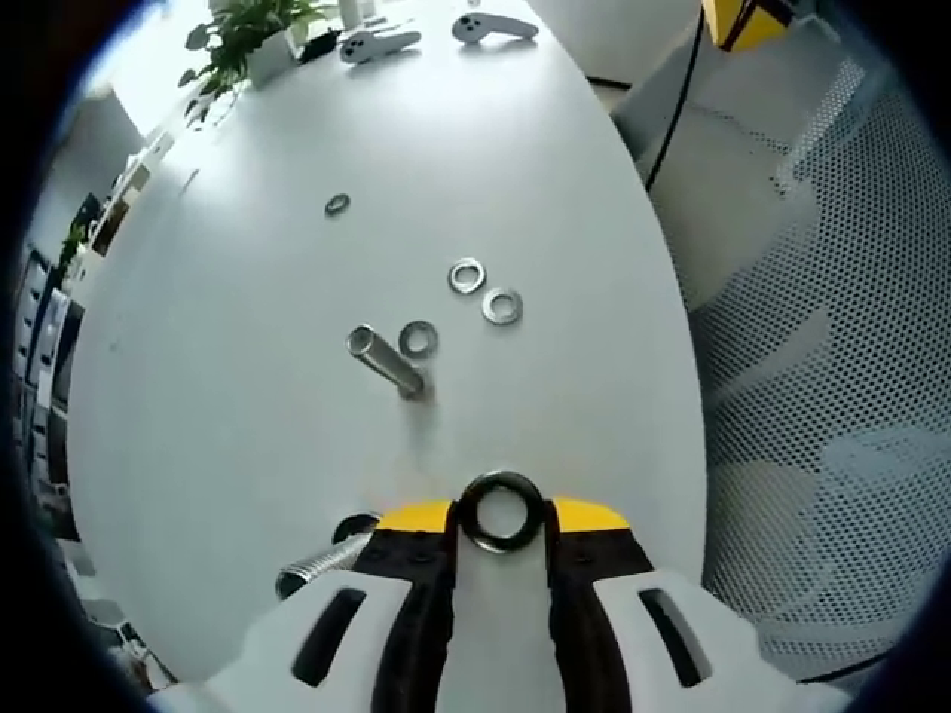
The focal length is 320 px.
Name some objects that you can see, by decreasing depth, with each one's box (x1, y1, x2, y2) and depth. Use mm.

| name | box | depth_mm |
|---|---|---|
| metal washer | [325, 193, 351, 217] | 178 |
| metal washer | [481, 288, 523, 325] | 149 |
| metal washer | [398, 321, 438, 359] | 147 |
| metal cylinder | [346, 325, 425, 398] | 81 |

